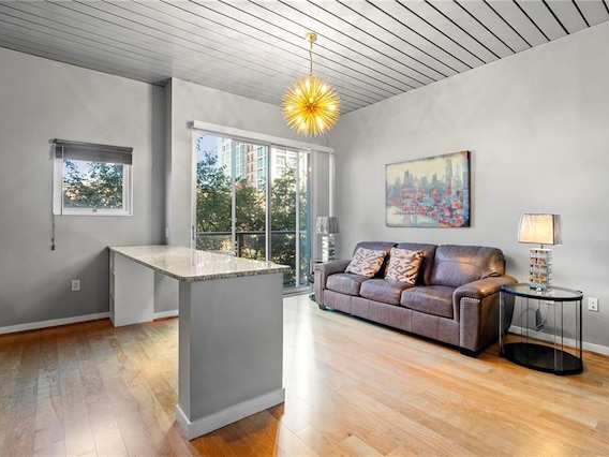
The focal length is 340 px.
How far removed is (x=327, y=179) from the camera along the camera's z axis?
548cm

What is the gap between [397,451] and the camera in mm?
1676

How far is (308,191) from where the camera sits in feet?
17.6

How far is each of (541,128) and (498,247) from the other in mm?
1228

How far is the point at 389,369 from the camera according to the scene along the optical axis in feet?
8.57

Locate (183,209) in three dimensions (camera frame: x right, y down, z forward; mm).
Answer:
(-1456, -227, 4090)

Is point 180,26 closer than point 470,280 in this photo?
Yes

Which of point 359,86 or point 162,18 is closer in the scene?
point 162,18

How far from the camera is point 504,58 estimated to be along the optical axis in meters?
3.47

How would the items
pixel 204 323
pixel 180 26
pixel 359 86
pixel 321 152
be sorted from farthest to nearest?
pixel 321 152
pixel 359 86
pixel 180 26
pixel 204 323

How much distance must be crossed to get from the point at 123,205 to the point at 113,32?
184cm

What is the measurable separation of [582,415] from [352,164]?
392 cm

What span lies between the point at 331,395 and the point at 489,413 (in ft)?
3.09

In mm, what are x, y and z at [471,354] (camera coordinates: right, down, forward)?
(1411, 1066, 2865)

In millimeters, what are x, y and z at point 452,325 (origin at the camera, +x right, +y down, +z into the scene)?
(1298, 848, 2959)

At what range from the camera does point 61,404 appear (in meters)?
2.09

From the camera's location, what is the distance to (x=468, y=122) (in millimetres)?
3801

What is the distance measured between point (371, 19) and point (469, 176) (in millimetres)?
1970

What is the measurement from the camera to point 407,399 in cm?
217

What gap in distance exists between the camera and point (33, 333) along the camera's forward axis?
134 inches

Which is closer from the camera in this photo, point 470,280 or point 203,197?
point 470,280

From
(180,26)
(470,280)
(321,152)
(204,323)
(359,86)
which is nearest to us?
(204,323)

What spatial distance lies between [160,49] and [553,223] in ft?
12.7
